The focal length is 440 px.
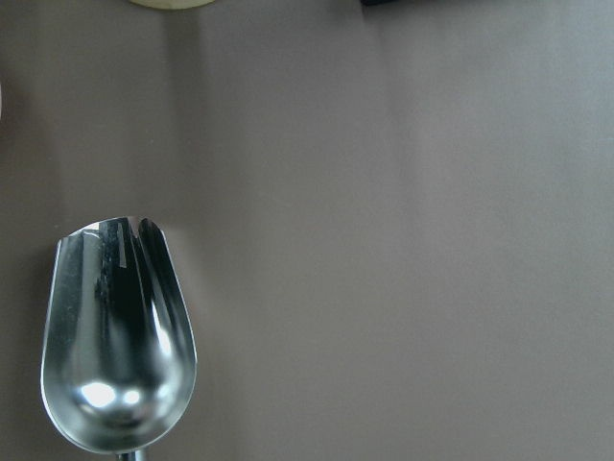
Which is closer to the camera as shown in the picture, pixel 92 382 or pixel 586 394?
pixel 92 382

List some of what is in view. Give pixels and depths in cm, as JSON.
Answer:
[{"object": "steel scoop", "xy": [115, 345], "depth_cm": 29.4}]

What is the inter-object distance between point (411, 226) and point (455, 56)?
0.126m

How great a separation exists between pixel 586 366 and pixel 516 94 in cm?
20.9

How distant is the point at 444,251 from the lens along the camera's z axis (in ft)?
1.062

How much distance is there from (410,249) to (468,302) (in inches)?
2.30

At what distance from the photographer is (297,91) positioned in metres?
0.316

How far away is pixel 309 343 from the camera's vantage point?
0.322 metres

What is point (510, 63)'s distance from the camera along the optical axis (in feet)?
1.054

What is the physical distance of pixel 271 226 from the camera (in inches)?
12.51

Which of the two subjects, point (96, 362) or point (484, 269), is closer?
point (96, 362)

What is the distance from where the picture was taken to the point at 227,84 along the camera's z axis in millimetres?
314

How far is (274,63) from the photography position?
315mm

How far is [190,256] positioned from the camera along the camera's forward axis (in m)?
0.316

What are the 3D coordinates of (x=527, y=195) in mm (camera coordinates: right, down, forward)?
(160, -25, 325)

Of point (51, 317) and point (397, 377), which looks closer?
point (51, 317)

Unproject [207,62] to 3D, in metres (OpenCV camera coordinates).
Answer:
(-0.071, -0.117, 0.313)

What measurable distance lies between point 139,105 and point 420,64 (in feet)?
0.662
